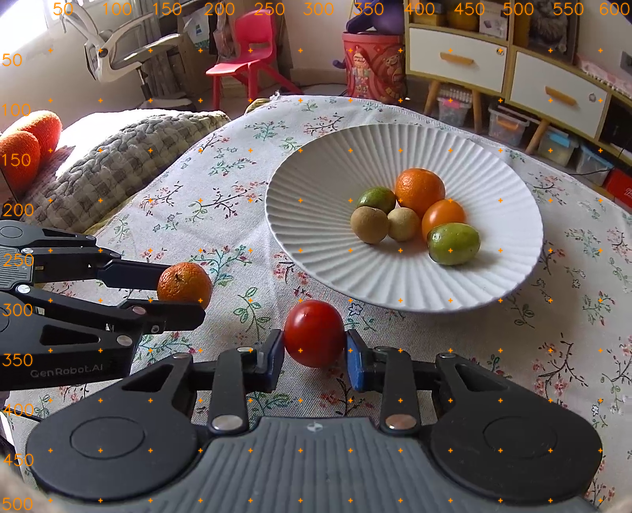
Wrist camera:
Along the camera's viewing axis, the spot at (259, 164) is 30.6 cm out.
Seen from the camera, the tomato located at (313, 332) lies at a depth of 13.0 cm.
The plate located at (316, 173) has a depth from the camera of 24.0 cm.
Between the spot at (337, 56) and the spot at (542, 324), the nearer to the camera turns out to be the spot at (542, 324).
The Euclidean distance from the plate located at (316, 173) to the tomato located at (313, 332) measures 15.5 cm.
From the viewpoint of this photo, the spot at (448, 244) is 16.5 cm away.
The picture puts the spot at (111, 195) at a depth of 31.8 cm.
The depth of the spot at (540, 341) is 15.3 cm.
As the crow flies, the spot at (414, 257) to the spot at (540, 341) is 11.2 cm.
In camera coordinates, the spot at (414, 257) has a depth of 19.6 cm.
